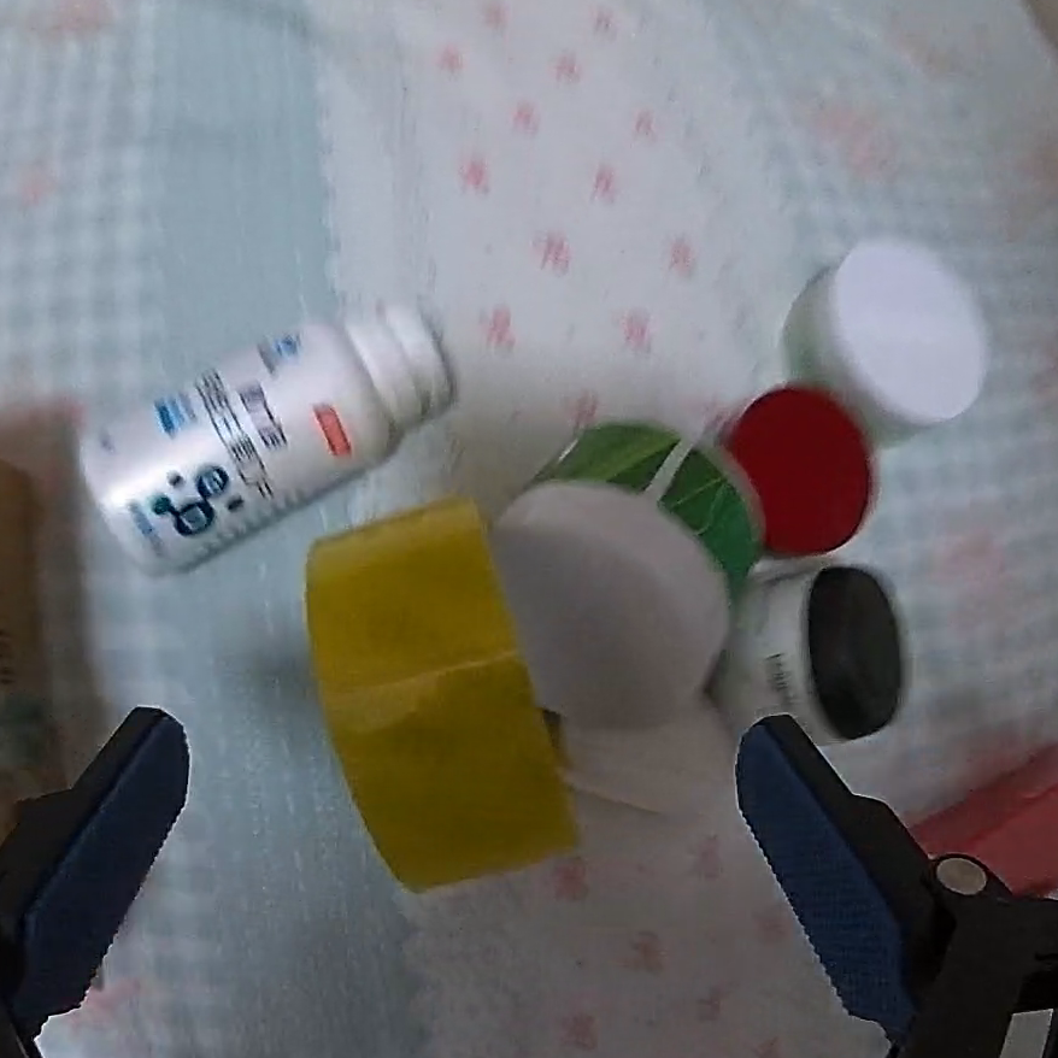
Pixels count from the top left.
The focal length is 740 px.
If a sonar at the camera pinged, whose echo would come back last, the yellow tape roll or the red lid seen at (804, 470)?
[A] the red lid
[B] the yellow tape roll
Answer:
[A]
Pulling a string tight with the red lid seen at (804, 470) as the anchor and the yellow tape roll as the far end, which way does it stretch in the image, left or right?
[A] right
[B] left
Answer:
[B]
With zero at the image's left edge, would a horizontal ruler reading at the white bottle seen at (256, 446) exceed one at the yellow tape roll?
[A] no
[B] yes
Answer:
[A]
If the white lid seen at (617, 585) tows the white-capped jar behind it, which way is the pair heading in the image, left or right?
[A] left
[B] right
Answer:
[A]
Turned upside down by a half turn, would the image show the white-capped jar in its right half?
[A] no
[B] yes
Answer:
[A]
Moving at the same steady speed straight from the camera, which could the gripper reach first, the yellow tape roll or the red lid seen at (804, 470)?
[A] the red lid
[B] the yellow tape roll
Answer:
[B]
